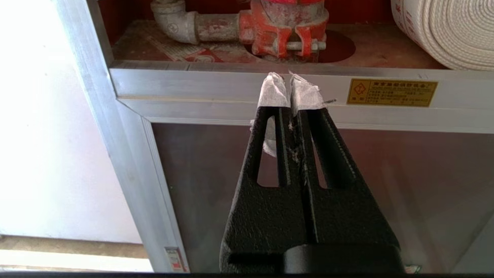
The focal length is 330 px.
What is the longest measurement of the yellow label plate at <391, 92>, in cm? around 9.4 cm
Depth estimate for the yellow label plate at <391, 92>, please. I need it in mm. around 368 mm
